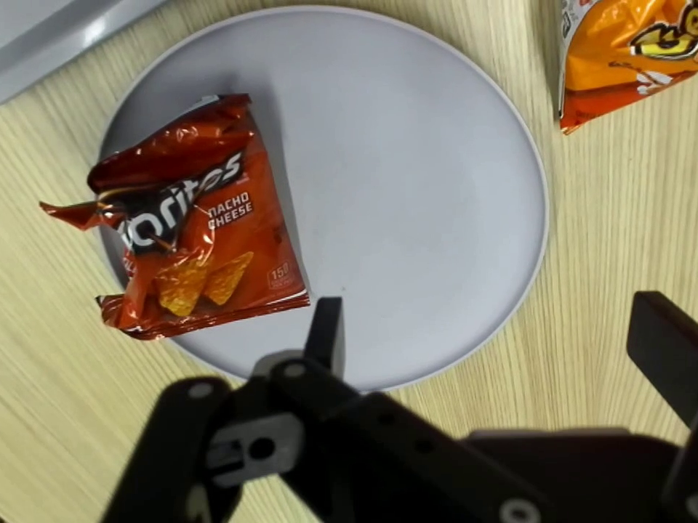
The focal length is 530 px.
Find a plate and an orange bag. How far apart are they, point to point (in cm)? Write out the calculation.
Plate: pixel (412, 182), depth: about 31.1 cm
Orange bag: pixel (630, 65), depth: about 22.7 cm
Difference across the image: about 9.7 cm
Depth difference = 31.1 - 22.7 = 8.4 cm
Distance = sqrt(difference across the image^2 + depth difference^2) = sqrt(9.7^2 + 8.4^2) = 12.8 cm
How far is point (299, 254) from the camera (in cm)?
33.6
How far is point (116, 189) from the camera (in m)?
0.234
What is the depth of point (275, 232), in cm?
30.6
